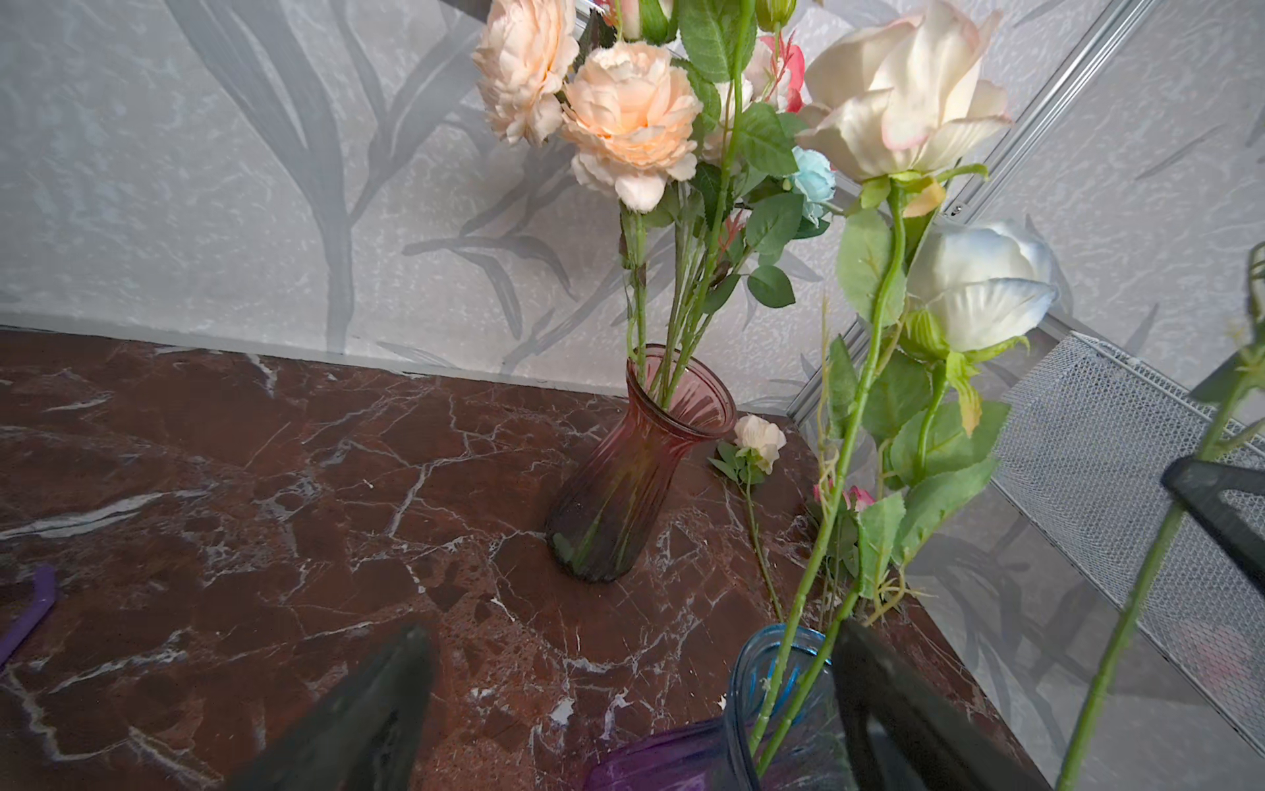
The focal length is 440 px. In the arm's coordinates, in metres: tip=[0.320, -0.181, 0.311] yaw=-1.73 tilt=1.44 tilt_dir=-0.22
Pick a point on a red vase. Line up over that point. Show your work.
Red vase: at (658, 474)
Going straight down, the gripper lands: below the picture
Error right in the picture ≈ 0.094 m
Error up in the picture ≈ 0.223 m
Picture right, in the arm's axes = (cos(yaw), sin(yaw)) = (cos(-1.73), sin(-1.73)) = (-0.159, -0.987)
Picture up, in the arm's axes = (-sin(yaw), cos(yaw)) = (0.987, -0.159)
Move = error right · picture right + error up · picture up = 0.094 · (-0.159, -0.987) + 0.223 · (0.987, -0.159) = (0.205, -0.128) m
Target = tip + move = (0.320, -0.181) + (0.205, -0.128) = (0.525, -0.309) m
Length of the move = √(0.205² + (-0.128)²) = 0.242 m
Lined up before the move (within 0.02 m)? 0.242 ≥ 0.02, so no
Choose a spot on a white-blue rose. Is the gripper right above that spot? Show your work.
White-blue rose: at (980, 289)
Going straight down, the gripper lands: below the picture
Error right in the picture ≈ 0.131 m
Error up in the picture ≈ 0.135 m
Picture right, in the arm's axes = (cos(yaw), sin(yaw)) = (cos(-1.73), sin(-1.73)) = (-0.159, -0.987)
Picture up, in the arm's axes = (-sin(yaw), cos(yaw)) = (0.987, -0.159)
Move = error right · picture right + error up · picture up = 0.131 · (-0.159, -0.987) + 0.135 · (0.987, -0.159) = (0.112, -0.151) m
Target = tip + move = (0.320, -0.181) + (0.112, -0.151) = (0.432, -0.332) m
Length of the move = √(0.112² + (-0.151)²) = 0.188 m
Lined up (within 0.02 m)? 0.188 ≥ 0.02, so no
